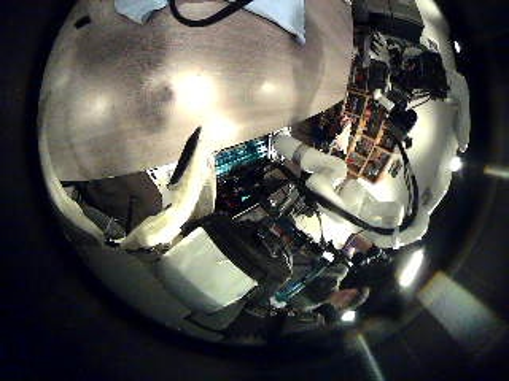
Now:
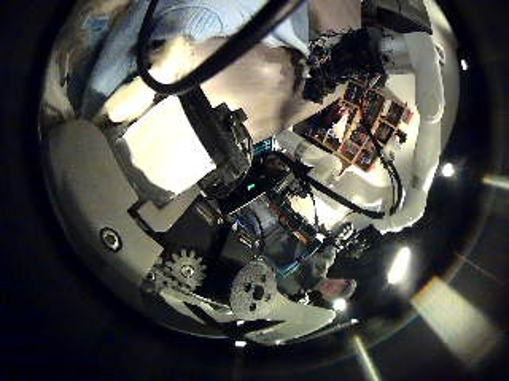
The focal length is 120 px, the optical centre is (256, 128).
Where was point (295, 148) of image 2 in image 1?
[293, 152]
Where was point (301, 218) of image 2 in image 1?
[305, 235]
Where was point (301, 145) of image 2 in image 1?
[300, 147]
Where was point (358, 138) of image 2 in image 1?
[364, 149]
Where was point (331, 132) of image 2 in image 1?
[335, 144]
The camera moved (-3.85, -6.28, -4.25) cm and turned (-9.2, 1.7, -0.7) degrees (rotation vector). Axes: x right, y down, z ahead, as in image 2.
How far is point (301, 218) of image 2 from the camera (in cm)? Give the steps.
In image 1: (305, 235)
Lens distortion: too large to triangulate
Depth by eye ≈ 67.3 cm
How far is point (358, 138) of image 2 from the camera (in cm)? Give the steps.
In image 1: (364, 149)
Lens distortion: too large to triangulate
Depth by eye ≈ 188.3 cm
